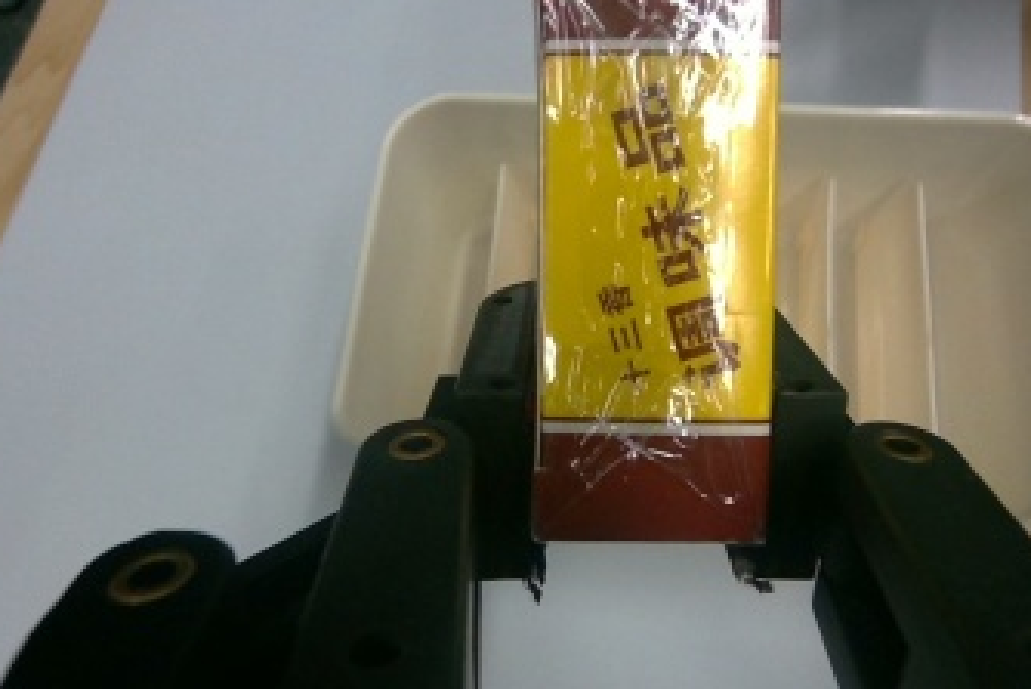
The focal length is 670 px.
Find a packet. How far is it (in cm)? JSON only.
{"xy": [659, 239], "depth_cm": 7.5}
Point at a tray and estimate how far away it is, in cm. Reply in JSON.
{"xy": [986, 257], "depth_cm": 25.3}
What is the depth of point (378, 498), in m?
0.065
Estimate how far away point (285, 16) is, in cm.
37.7
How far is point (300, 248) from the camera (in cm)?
33.3
